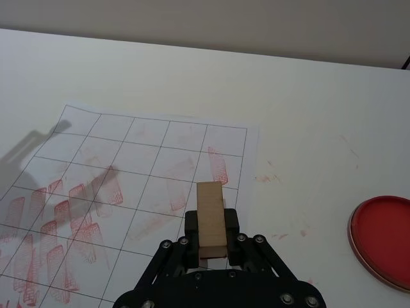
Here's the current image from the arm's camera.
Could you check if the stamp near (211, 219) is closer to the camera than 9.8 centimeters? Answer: nope
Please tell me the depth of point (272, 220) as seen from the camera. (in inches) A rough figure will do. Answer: 8 inches
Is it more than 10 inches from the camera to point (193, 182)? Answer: nope
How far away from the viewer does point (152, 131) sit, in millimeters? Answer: 248 millimeters
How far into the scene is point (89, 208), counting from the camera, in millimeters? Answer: 206 millimeters
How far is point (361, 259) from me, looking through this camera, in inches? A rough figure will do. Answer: 7 inches
